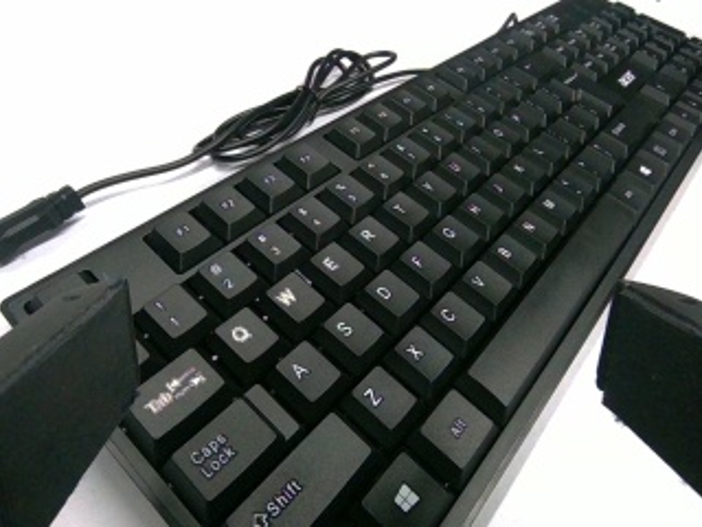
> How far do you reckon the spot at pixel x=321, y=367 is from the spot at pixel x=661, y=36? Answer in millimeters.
352 millimeters
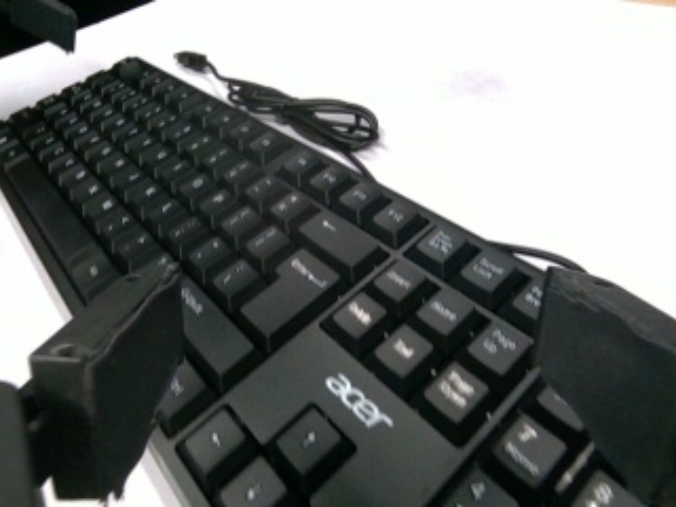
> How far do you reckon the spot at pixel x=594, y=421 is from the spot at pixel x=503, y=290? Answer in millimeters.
73 millimeters
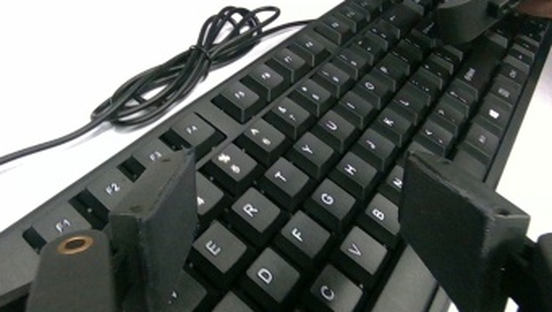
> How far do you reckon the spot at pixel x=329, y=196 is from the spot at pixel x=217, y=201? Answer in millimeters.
43 millimeters
